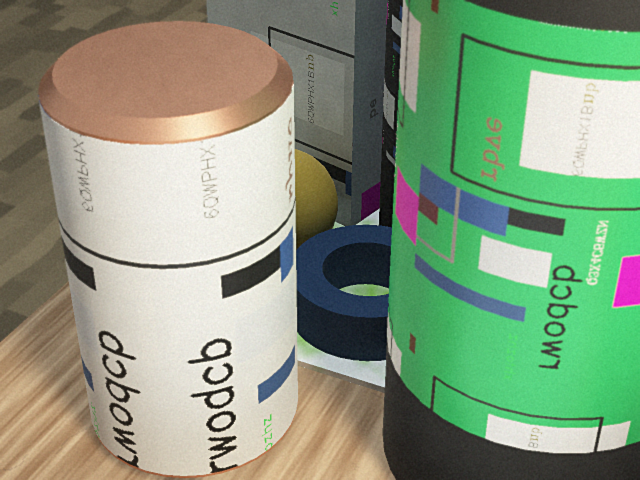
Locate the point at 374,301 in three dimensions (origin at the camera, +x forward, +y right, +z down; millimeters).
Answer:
(358, 18, 21)

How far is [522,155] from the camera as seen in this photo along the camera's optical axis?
22.9 cm

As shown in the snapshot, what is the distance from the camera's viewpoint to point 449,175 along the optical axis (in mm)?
244

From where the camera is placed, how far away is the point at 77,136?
0.258 meters

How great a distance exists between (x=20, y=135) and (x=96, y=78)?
180.6 centimetres

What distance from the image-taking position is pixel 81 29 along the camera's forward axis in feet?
7.881

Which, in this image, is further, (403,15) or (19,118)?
(19,118)

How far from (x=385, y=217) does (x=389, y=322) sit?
11.4cm

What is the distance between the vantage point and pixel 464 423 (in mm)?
278

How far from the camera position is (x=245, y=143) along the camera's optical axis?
26.1 centimetres

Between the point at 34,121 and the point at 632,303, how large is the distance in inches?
75.44

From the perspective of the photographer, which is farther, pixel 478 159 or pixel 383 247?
pixel 383 247

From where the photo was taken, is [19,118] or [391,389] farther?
[19,118]

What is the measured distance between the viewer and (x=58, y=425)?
340 millimetres

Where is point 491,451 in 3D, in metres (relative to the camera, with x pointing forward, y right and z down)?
(0.278, 0.045, 0.055)

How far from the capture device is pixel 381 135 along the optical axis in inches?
16.51

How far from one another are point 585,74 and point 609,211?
33 millimetres
